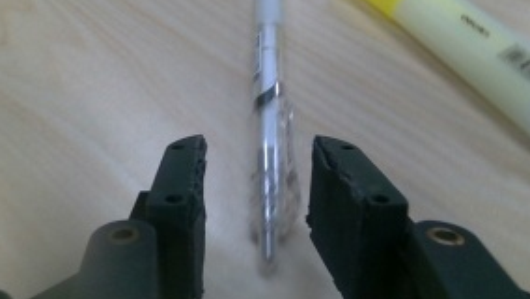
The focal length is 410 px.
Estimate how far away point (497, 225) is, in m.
0.126
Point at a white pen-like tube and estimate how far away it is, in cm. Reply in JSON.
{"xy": [277, 197], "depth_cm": 13.0}
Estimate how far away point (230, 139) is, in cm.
14.8
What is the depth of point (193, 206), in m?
0.078
